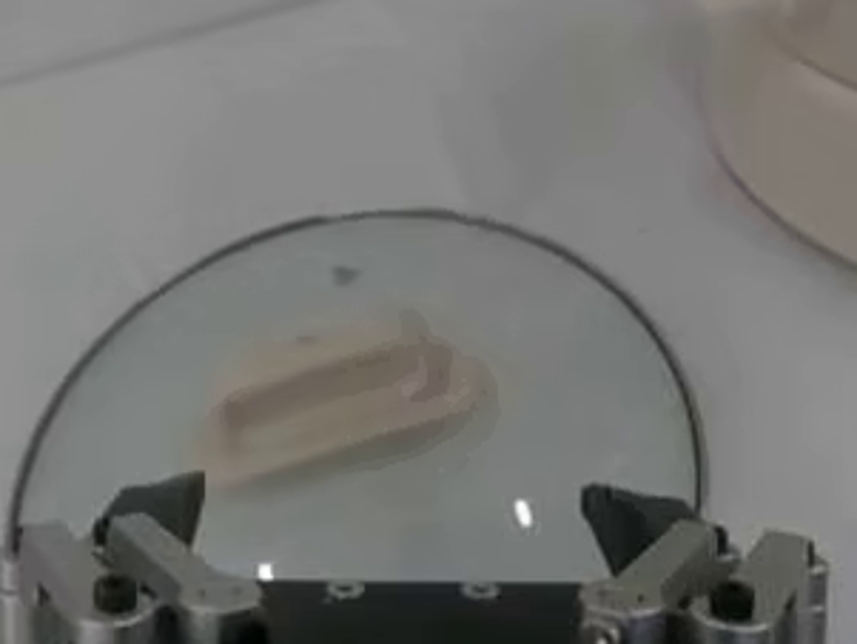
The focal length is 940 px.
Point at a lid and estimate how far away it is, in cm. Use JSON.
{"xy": [402, 371], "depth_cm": 36.0}
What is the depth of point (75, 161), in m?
0.568
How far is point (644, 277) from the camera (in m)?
0.427
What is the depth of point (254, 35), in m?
0.638
